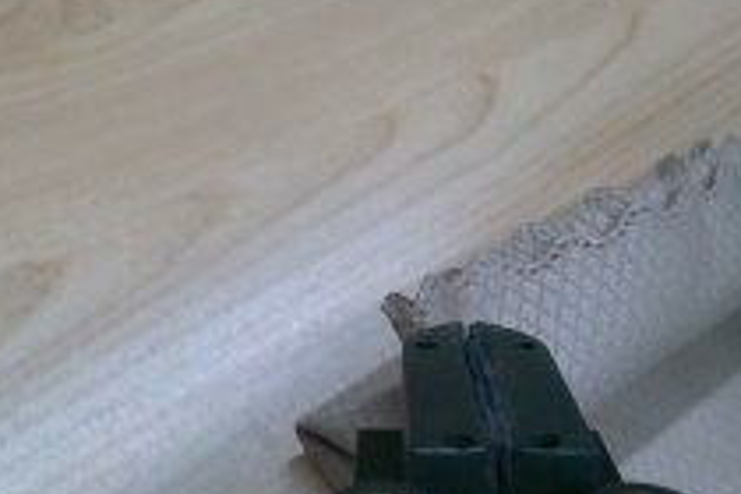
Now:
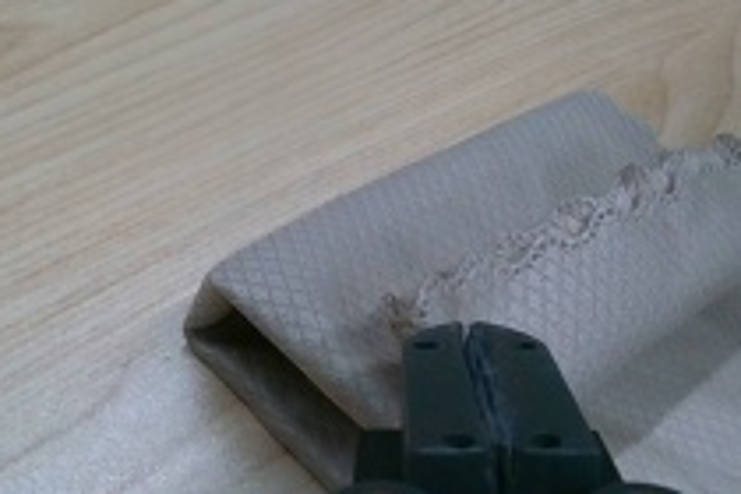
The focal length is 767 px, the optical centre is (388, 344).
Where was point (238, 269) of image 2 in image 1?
out of view
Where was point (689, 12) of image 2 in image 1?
out of view
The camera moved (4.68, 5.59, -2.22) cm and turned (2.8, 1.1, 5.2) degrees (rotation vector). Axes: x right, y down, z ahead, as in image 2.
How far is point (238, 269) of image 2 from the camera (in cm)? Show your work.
In image 1: out of view, so can't triangulate
Depth ~ 12.6 cm
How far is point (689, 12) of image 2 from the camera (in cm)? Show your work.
In image 1: out of view, so can't triangulate
Depth ~ 25.4 cm
